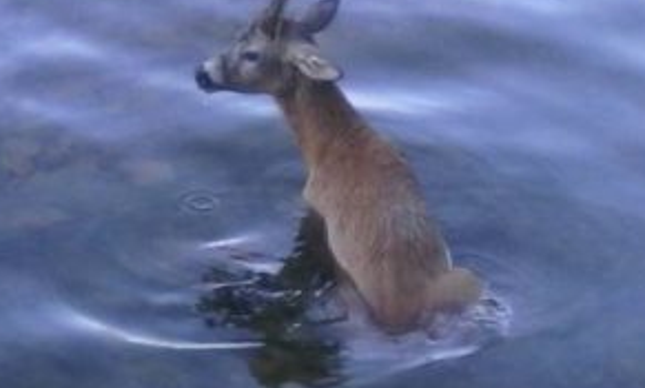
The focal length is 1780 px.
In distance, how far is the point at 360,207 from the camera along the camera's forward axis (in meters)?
8.21

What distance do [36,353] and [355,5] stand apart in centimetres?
489

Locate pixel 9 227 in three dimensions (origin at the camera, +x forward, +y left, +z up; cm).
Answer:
(829, 146, -15)

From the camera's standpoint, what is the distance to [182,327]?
7.64 meters

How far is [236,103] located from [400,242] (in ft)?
7.86

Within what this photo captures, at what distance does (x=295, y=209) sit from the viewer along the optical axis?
357 inches

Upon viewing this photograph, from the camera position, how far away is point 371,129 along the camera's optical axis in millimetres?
8789

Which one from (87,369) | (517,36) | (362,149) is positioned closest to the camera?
(87,369)

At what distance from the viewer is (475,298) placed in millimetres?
7882

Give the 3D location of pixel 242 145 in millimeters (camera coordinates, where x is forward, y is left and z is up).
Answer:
(9681, 433, 264)

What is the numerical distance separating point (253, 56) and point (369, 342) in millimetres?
2089

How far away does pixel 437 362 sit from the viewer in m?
7.51

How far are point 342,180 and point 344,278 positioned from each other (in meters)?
0.48

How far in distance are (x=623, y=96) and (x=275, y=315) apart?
3275 mm

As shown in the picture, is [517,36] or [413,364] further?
[517,36]

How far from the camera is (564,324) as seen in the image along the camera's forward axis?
7.86 m

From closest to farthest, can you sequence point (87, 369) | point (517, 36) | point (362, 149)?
point (87, 369)
point (362, 149)
point (517, 36)

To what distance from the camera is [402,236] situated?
26.4ft

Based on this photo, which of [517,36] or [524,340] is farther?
[517,36]

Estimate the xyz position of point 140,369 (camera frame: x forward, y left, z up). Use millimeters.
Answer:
(7280, 746, -718)

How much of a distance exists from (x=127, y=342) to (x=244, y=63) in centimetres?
220

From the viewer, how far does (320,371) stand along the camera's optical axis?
7424mm

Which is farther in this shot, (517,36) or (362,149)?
(517,36)
